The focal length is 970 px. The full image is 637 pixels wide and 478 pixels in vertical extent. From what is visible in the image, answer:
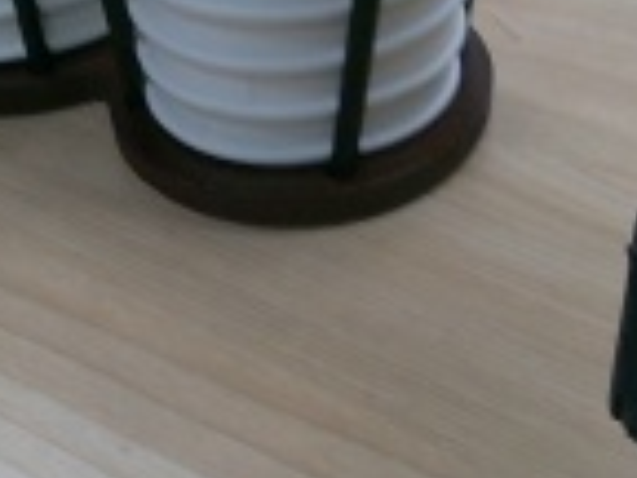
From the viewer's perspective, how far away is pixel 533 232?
242mm

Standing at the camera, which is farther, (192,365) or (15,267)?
(15,267)

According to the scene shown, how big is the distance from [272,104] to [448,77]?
50 mm

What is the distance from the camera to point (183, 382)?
21.2cm

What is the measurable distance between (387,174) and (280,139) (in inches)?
1.09

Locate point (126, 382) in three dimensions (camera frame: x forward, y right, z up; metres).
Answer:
(0.213, -0.043, -0.032)

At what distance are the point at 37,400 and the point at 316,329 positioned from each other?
65 millimetres

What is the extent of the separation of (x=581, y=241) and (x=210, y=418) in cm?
9.9

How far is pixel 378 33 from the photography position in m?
0.22

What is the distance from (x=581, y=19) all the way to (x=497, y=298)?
120mm

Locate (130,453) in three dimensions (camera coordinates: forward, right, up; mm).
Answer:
(200, -40, -45)

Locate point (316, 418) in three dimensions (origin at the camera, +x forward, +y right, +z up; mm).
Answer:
(205, -1, -37)

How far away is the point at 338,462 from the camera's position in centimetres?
19.7

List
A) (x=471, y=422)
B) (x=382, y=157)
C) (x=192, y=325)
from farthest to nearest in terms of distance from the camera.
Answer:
(x=382, y=157)
(x=192, y=325)
(x=471, y=422)

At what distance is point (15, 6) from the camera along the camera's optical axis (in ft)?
0.86

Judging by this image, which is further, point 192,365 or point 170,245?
point 170,245

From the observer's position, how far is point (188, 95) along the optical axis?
0.24 m

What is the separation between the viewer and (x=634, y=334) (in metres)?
0.10

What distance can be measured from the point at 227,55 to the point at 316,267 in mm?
55

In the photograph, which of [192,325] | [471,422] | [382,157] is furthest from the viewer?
[382,157]

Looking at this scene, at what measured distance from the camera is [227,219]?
0.25 meters

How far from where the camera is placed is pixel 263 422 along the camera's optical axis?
0.20 m

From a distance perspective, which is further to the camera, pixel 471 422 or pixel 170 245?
pixel 170 245
